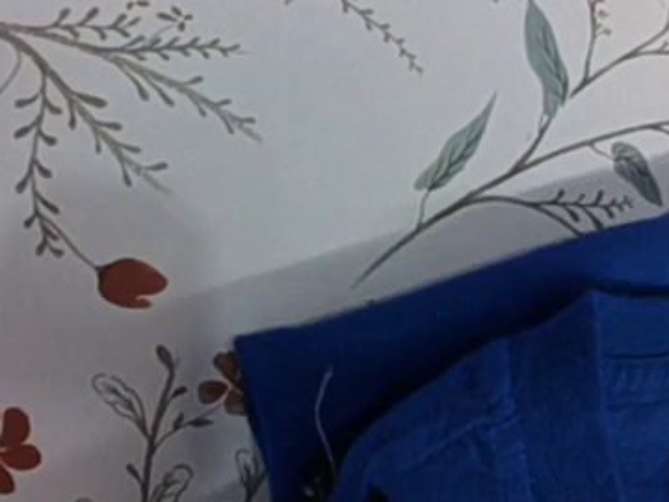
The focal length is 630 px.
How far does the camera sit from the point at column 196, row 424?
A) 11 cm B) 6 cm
A
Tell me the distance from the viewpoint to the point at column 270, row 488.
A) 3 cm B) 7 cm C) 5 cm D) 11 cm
D
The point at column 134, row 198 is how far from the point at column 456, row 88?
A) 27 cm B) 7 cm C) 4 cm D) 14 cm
B
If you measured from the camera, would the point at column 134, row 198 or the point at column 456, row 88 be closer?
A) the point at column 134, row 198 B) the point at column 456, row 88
A
